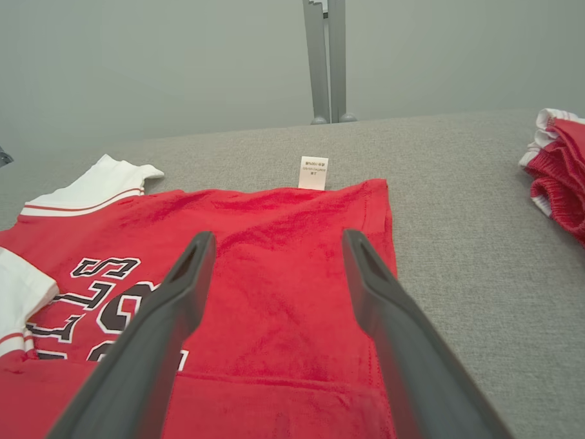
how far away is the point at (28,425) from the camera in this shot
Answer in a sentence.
The point at (28,425) is at a depth of 19.3cm.

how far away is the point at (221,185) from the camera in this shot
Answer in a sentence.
The point at (221,185) is at a depth of 35.7cm.

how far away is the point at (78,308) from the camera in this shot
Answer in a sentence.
The point at (78,308) is at a depth of 25.7cm.

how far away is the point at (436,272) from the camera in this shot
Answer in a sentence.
The point at (436,272) is at a depth of 24.7cm.

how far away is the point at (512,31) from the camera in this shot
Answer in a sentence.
The point at (512,31) is at a depth of 59.4cm.

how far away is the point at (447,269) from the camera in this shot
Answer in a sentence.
The point at (447,269) is at a depth of 24.7cm.

